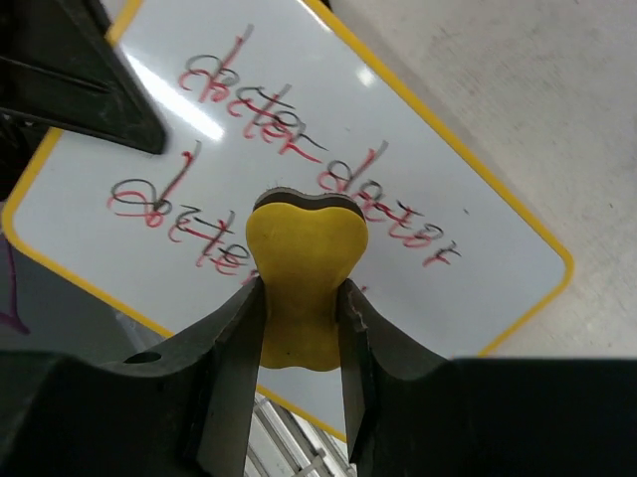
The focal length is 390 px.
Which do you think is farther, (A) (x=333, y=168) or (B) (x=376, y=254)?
(B) (x=376, y=254)

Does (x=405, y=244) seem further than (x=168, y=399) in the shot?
Yes

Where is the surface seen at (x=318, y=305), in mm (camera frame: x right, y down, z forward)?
(0, 21, 136)

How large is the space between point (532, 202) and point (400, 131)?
13.6 centimetres

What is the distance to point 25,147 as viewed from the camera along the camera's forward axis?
314 millimetres

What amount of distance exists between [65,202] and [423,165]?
20.1 centimetres

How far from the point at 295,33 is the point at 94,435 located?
194mm

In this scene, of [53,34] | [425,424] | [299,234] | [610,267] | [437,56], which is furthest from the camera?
[437,56]

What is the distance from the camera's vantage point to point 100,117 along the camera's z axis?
0.19 m

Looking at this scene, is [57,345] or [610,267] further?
[57,345]

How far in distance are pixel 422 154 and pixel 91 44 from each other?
17.2cm

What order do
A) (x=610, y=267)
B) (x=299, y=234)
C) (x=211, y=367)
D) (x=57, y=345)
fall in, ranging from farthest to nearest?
(x=57, y=345)
(x=610, y=267)
(x=299, y=234)
(x=211, y=367)

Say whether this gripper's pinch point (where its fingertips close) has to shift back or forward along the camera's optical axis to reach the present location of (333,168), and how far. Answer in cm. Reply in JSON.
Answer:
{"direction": "forward", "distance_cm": 6.5}

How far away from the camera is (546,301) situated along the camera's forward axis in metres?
0.26

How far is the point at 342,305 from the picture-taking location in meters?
0.12

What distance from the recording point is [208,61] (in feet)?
0.63

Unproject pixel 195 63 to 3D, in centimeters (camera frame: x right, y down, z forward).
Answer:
(-6.1, -9.0, 19.3)

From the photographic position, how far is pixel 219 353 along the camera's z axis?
0.08 metres

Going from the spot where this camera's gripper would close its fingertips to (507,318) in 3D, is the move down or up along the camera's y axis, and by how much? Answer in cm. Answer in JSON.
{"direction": "down", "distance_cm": 3.5}

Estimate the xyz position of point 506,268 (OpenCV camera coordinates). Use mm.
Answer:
(122, 16, 252)

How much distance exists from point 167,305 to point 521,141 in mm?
271

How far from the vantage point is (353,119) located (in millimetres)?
205

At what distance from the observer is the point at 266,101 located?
7.91 inches

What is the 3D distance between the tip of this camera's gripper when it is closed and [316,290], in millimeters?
17

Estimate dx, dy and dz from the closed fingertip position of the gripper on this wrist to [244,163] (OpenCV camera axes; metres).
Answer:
(-0.034, -0.061, 0.064)

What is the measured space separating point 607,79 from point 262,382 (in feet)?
1.05

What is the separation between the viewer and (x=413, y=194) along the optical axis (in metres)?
0.22
